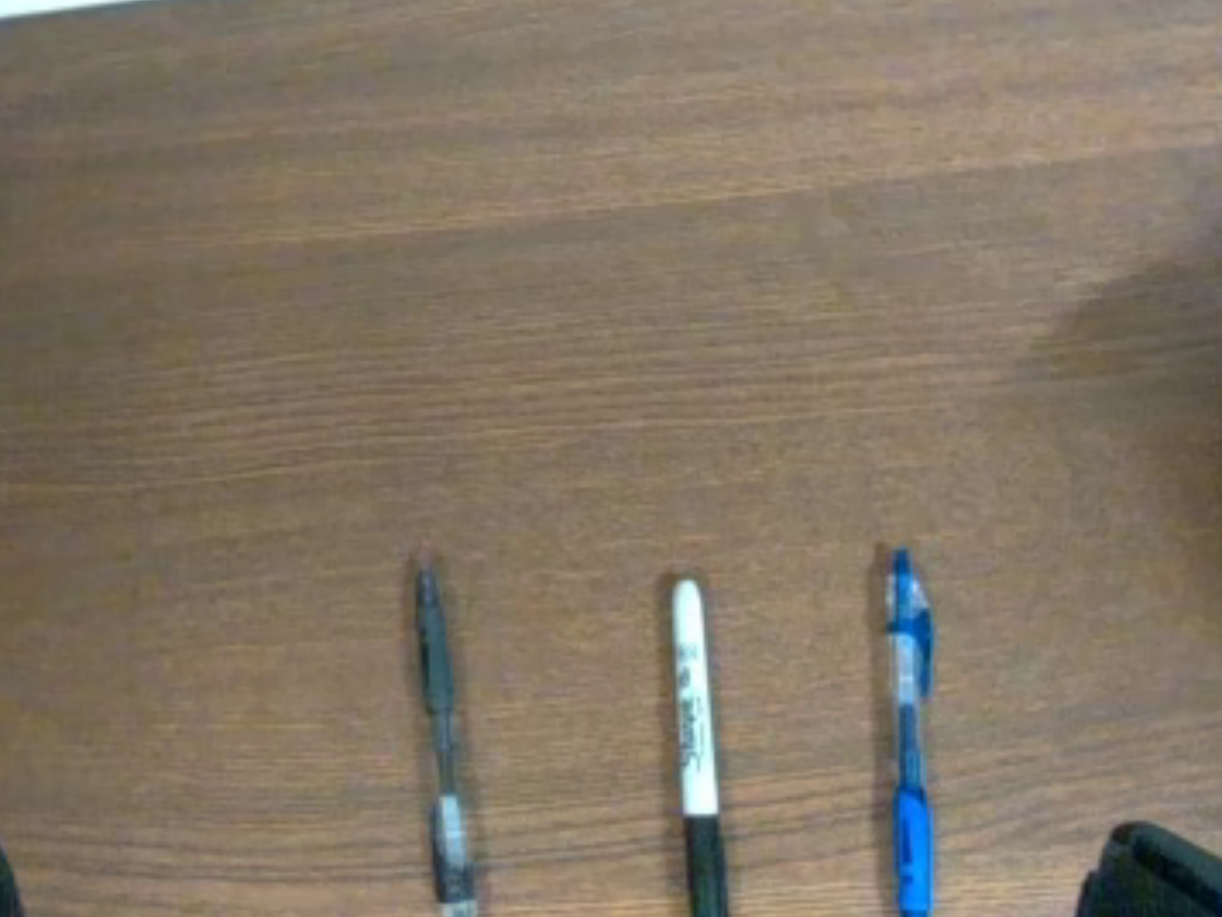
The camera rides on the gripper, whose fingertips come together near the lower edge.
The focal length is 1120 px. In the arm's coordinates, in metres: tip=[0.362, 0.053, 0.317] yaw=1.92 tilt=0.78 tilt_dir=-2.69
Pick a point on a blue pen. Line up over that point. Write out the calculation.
Blue pen: pixel (911, 630)
Where the gripper would land: (640, 867)
Gap right in the image ≈ 0.102 m
Gap up in the image ≈ 0.084 m
Image right, in the arm's axes = (cos(yaw), sin(yaw)) = (cos(1.92), sin(1.92)) = (-0.342, 0.940)
Image up, in the arm's axes = (-sin(yaw), cos(yaw)) = (-0.940, -0.342)
Move = gap right × image right + gap up × image up = 0.102 × (-0.342, 0.940) + 0.084 × (-0.940, -0.342) = (-0.114, 0.067) m
Goal = tip + move = (0.362, 0.053) + (-0.114, 0.067) = (0.248, 0.120) m
Length of the move = √((-0.114)² + 0.067²) = 0.132 m
Lined up to begin with (within 0.02 m)? 0.132 ≥ 0.02, so no
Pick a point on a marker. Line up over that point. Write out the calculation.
Marker: pixel (688, 626)
Where the gripper would land: (640, 867)
Gap right in the image ≈ 0.020 m
Gap up in the image ≈ 0.086 m
Image right, in the arm's axes = (cos(yaw), sin(yaw)) = (cos(1.92), sin(1.92)) = (-0.342, 0.940)
Image up, in the arm's axes = (-sin(yaw), cos(yaw)) = (-0.940, -0.342)
Move = gap right × image right + gap up × image up = 0.020 × (-0.342, 0.940) + 0.086 × (-0.940, -0.342) = (-0.088, -0.011) m
Goal = tip + move = (0.362, 0.053) + (-0.088, -0.011) = (0.274, 0.042) m
Length of the move = √((-0.088)² + (-0.011)²) = 0.089 m
Lined up to begin with (within 0.02 m)? 0.089 ≥ 0.02, so no
